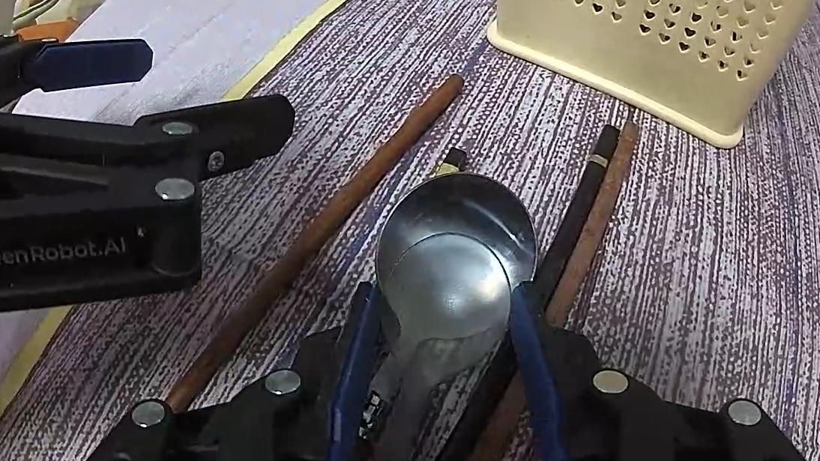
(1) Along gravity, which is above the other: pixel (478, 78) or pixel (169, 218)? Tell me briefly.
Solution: Pixel (169, 218) is higher.
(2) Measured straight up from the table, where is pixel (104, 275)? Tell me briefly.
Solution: It's 64 millimetres up.
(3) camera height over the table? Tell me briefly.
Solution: The camera is at 132 millimetres.
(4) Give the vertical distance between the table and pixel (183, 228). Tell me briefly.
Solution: It's 69 millimetres up.
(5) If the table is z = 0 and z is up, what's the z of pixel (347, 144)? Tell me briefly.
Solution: It's 0 millimetres up.
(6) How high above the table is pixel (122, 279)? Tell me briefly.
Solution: Its height is 62 millimetres.
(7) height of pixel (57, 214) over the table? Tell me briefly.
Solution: It's 79 millimetres up.
